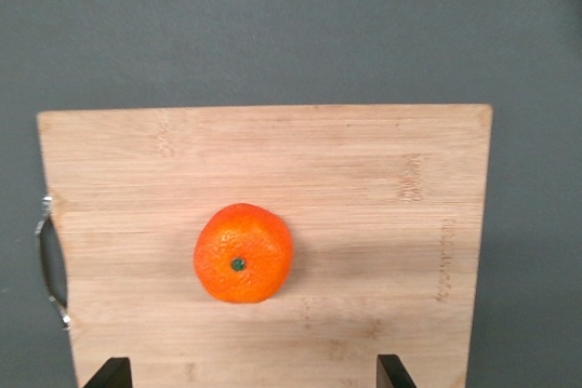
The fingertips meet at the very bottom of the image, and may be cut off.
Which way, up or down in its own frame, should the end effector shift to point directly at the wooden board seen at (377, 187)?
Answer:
Move the gripper up.
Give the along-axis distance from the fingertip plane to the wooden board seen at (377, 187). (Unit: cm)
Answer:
16 centimetres forward.
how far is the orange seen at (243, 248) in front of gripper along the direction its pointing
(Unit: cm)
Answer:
Around 11 centimetres to go.
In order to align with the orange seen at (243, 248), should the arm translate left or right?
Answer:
It's left for the orange seen at (243, 248).
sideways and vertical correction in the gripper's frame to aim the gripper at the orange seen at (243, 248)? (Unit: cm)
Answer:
Go 1 centimetre to the left and 4 centimetres up.
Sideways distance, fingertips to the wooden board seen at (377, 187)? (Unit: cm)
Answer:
Something like 8 centimetres to the right.
